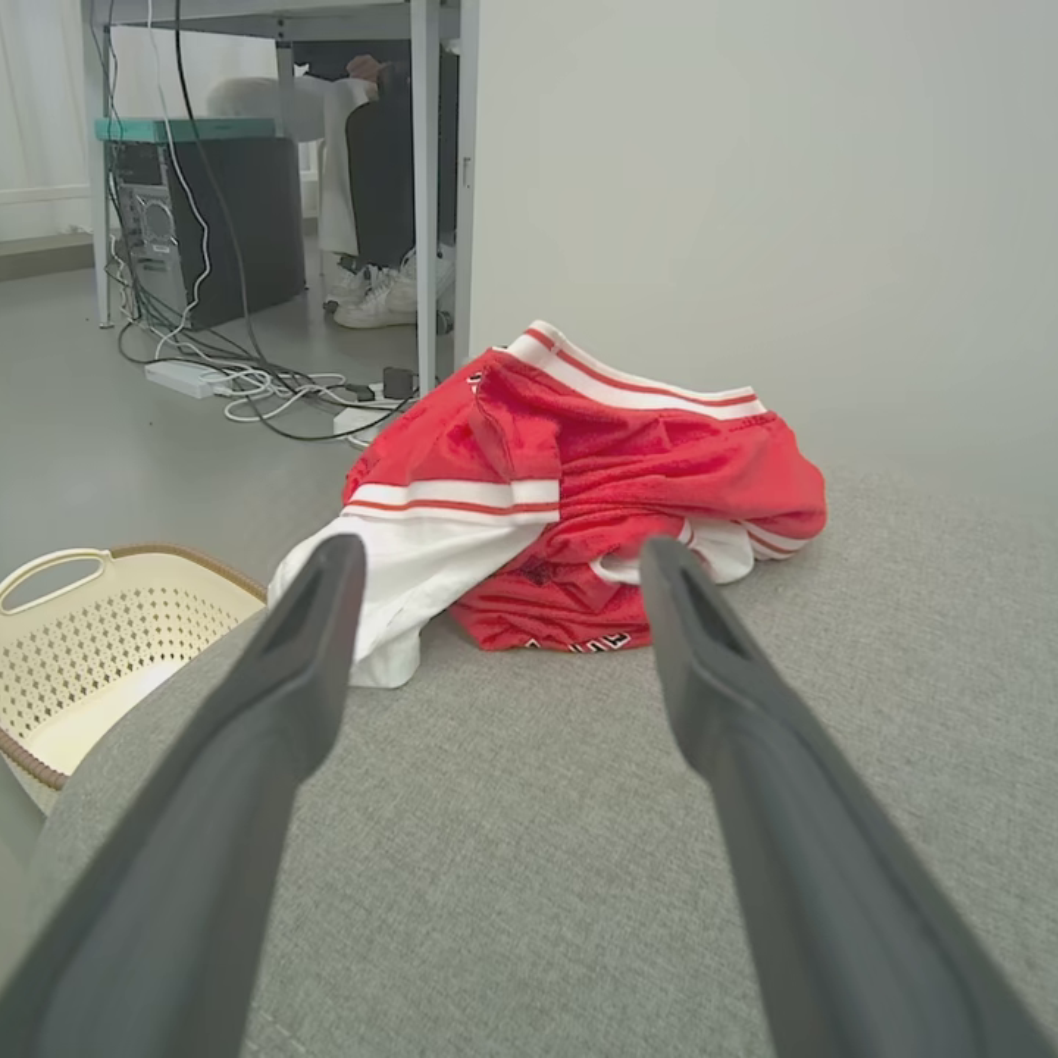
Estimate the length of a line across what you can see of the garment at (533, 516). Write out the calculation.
Physical size ≈ 13.9 cm
Endpoints: (450, 377), (613, 648)
Size in pixels = √((613 − 450)² + (648 − 377)²) = 316 px
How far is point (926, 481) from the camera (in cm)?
45.4
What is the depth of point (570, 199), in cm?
89.2
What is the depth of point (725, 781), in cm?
7.4
